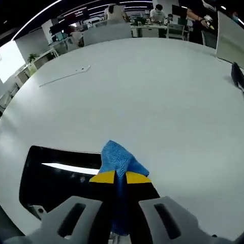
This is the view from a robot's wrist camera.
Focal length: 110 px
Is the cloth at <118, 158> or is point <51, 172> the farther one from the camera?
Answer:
point <51, 172>
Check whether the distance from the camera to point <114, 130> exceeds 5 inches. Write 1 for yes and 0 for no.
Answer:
1
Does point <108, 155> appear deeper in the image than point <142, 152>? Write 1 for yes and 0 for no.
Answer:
0
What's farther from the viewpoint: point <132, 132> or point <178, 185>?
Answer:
point <132, 132>
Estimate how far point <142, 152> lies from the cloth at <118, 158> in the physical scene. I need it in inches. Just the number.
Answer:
2.5
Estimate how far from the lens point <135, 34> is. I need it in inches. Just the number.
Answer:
92.0
